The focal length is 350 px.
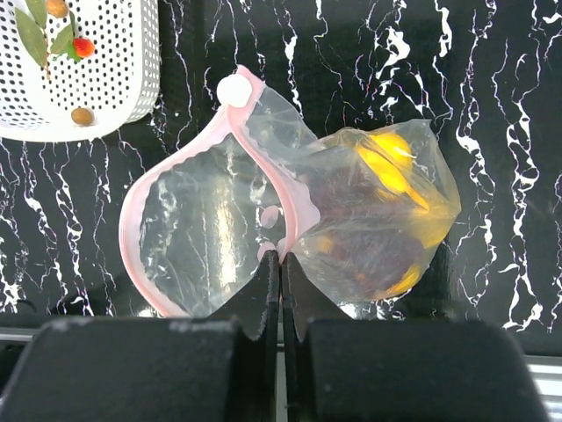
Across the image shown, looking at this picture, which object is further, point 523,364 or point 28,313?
point 28,313

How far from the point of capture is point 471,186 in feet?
1.337

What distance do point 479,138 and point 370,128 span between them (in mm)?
126

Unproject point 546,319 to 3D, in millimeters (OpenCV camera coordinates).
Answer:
(321, 128, 416)

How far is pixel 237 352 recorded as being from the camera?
0.041m

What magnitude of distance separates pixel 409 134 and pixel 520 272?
0.215 metres

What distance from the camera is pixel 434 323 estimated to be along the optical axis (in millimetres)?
34

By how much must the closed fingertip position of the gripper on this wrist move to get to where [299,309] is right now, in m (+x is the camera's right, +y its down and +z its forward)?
(0.005, 0.004, -0.063)

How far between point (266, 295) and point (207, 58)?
0.415 metres

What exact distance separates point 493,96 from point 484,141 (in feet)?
0.166

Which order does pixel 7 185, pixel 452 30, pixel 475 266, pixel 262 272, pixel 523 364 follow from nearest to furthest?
pixel 523 364 → pixel 262 272 → pixel 452 30 → pixel 475 266 → pixel 7 185

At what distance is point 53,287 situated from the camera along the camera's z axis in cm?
52.8

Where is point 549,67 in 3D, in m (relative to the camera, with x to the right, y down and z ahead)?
(0.292, -0.162, 0.375)

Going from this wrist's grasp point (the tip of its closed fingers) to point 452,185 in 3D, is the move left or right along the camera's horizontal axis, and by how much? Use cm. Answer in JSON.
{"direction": "right", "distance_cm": 20.1}

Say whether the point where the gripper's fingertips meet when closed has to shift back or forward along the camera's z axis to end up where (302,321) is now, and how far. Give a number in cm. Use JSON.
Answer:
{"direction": "back", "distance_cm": 7.1}

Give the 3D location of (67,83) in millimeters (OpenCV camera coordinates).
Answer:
(-297, -179, 465)

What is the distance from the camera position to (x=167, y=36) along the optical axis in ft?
1.449

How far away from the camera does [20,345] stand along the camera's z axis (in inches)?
21.19

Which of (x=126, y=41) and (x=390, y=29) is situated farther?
(x=126, y=41)

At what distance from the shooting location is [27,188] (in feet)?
1.665

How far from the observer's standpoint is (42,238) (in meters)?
0.517

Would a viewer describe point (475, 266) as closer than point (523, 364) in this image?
No

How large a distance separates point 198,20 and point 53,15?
0.647 feet

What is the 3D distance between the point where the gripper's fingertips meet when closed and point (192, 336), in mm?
116

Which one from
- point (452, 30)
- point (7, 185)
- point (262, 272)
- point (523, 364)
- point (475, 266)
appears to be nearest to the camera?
point (523, 364)

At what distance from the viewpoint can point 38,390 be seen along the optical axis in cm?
3.0

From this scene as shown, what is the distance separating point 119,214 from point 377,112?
375 mm
